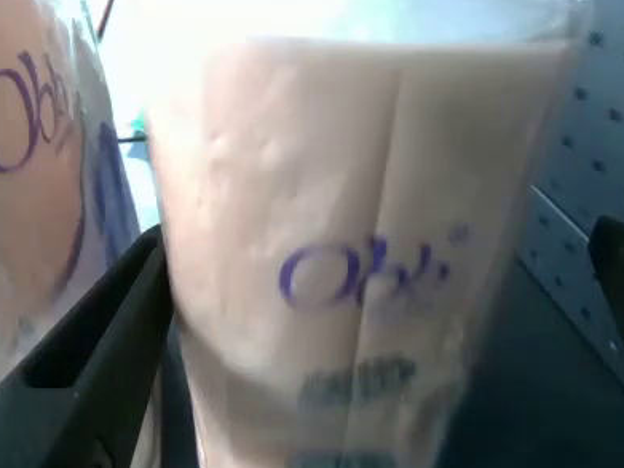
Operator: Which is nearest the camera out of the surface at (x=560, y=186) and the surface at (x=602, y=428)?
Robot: the surface at (x=602, y=428)
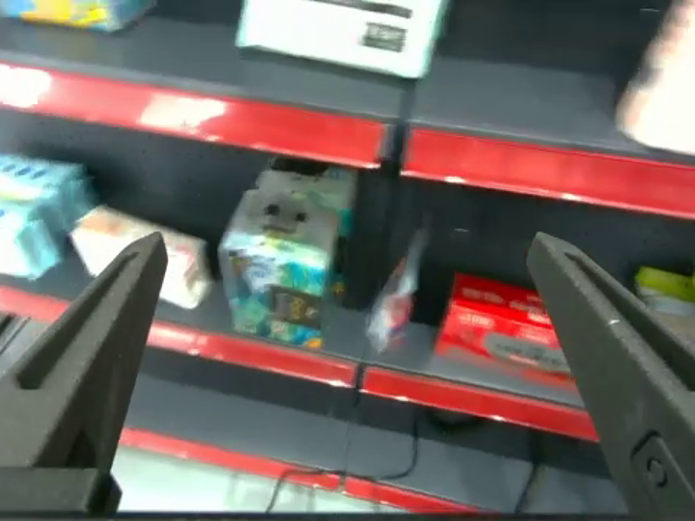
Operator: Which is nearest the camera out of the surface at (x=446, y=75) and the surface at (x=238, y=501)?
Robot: the surface at (x=446, y=75)
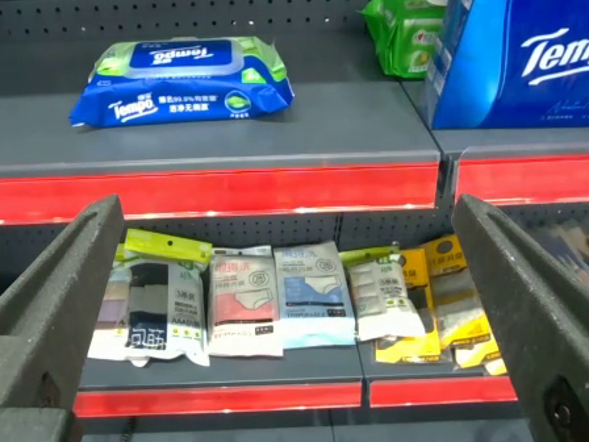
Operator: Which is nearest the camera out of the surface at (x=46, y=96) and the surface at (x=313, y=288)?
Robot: the surface at (x=46, y=96)
